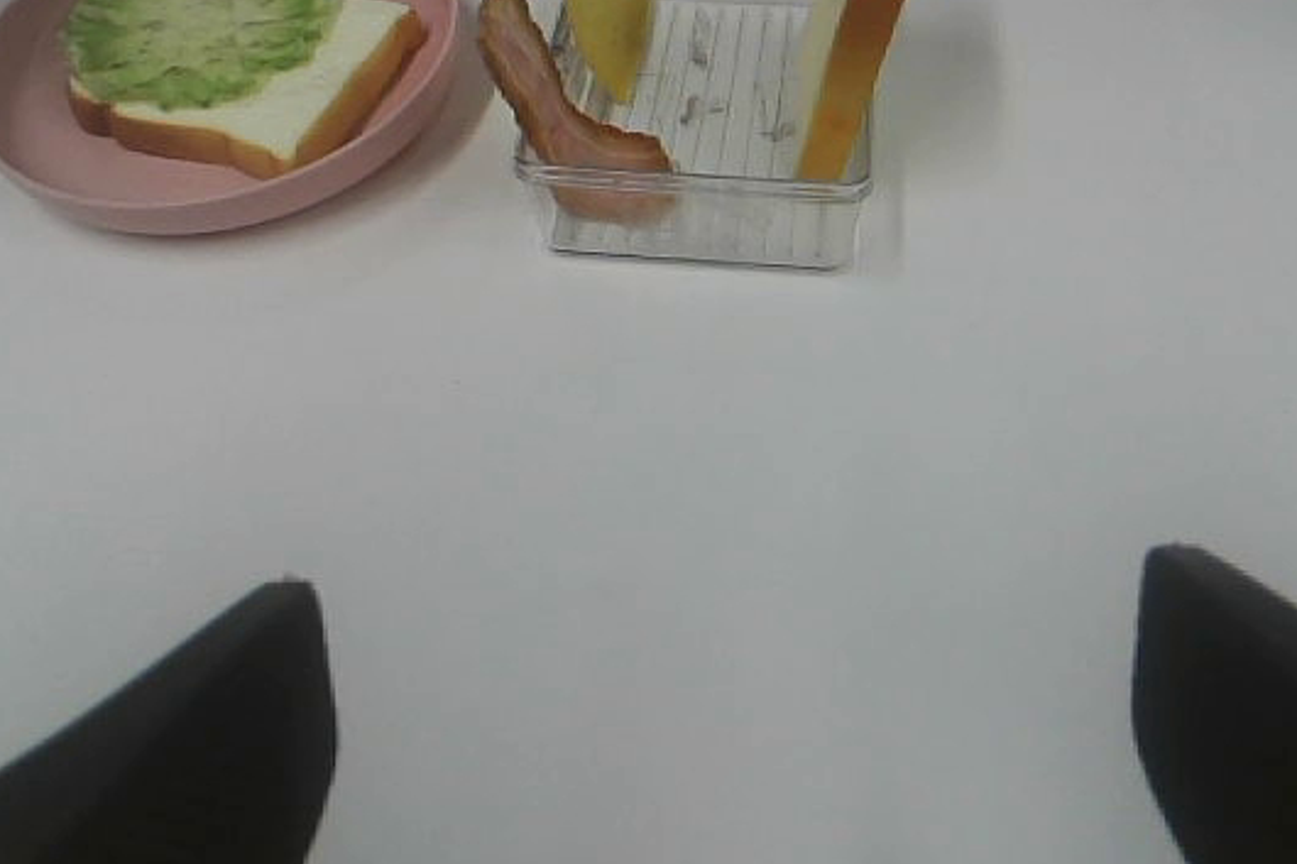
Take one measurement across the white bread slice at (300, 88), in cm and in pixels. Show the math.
Real span ≈ 12.4 cm
Edges: (120, 143), (406, 57)
Apparent span = sqrt((406 - 120)^2 + (143 - 57)^2) = 299 px
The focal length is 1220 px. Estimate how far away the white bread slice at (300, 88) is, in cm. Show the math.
Distance from the camera = focal length * real span / apparent span = 1220 * 12.4 / 299 = 50.6 cm
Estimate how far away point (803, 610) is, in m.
0.386
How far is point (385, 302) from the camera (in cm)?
47.2
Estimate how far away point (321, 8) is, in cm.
54.6
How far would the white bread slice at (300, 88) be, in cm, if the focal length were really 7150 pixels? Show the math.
Distance from the camera = focal length * real span / apparent span = 7150 * 12.4 / 299 = 296.5 cm
